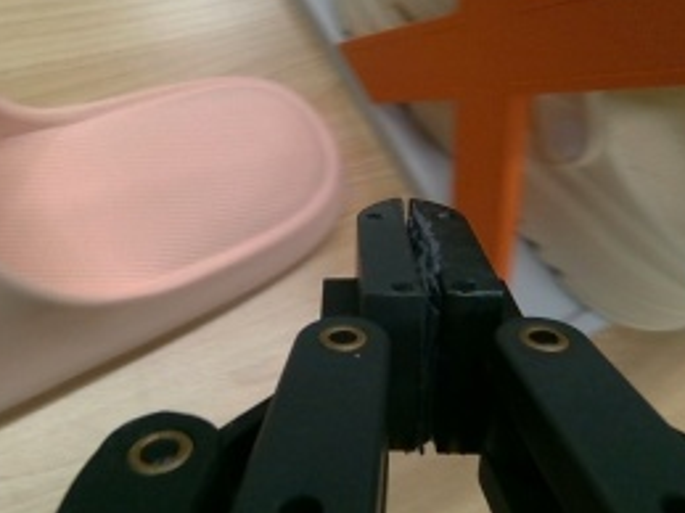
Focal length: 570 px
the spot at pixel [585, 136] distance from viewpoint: 21.5cm
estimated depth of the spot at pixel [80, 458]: 19.2cm
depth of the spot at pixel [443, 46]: 21.3cm
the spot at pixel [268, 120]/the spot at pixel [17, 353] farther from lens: the spot at pixel [268, 120]
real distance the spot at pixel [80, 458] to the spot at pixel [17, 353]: 4.4cm
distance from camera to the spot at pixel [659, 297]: 22.8cm
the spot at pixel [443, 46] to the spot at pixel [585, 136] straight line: 6.4cm
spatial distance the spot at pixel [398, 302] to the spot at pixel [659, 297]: 19.0cm
